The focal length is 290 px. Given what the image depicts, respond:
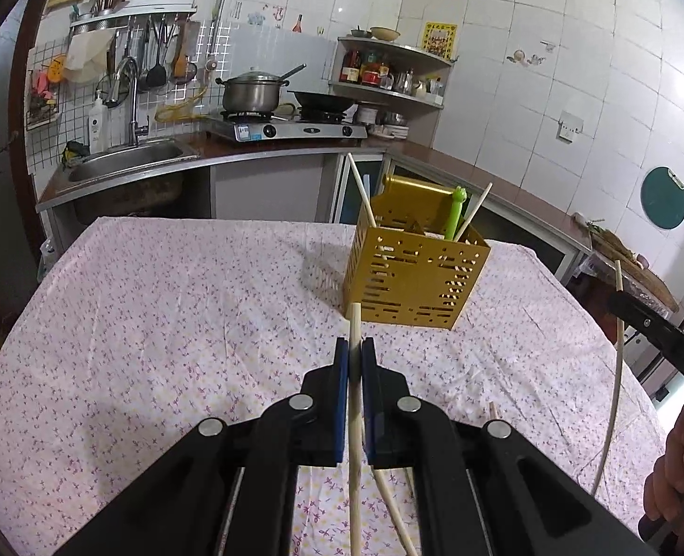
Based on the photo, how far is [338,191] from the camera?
4.387 ft

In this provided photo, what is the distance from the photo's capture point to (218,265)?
1.280 ft

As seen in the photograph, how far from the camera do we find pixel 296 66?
1.334m

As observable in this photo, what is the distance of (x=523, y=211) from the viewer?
0.994 meters

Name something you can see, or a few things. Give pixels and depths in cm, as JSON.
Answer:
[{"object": "pale chopstick", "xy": [355, 447], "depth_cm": 10.3}, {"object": "gas stove", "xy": [289, 127], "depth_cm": 103.0}, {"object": "gold perforated utensil holder", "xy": [413, 278], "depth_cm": 32.7}, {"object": "sink", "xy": [129, 160], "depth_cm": 74.0}, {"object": "green frog-topped utensil", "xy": [455, 212], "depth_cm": 34.1}, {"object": "floral tablecloth", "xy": [167, 306], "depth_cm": 30.7}]

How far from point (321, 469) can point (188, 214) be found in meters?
1.113

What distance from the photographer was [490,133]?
1.447m

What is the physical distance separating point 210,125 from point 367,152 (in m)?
0.756

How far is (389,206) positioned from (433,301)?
0.132 m

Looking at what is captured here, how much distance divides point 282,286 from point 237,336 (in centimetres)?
10.3

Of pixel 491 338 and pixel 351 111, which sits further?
pixel 351 111

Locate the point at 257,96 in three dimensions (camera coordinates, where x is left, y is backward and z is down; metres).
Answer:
(0.346, -0.958, -0.722)

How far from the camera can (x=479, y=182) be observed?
1.211 metres

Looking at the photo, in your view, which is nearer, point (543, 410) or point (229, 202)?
point (543, 410)

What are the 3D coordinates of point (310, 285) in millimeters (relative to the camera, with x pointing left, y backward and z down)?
(44, -397, 11)

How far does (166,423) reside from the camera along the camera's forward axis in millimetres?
200

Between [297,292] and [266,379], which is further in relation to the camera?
[297,292]

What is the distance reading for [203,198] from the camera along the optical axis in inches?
36.96
